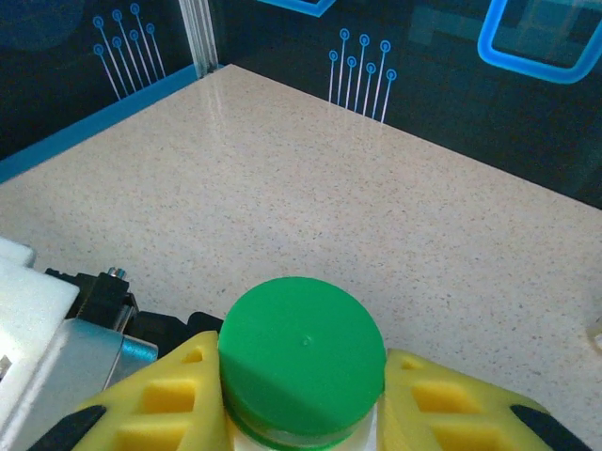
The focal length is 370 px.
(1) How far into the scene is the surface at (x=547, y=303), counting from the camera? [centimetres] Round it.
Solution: 41 centimetres
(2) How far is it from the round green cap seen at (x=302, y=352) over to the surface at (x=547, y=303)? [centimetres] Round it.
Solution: 43 centimetres
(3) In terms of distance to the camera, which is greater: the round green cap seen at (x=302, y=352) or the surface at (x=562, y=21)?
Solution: the surface at (x=562, y=21)
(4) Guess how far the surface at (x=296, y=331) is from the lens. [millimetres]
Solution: 82 millimetres
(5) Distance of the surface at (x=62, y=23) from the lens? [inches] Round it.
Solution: 23 inches
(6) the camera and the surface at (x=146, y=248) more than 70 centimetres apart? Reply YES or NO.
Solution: NO
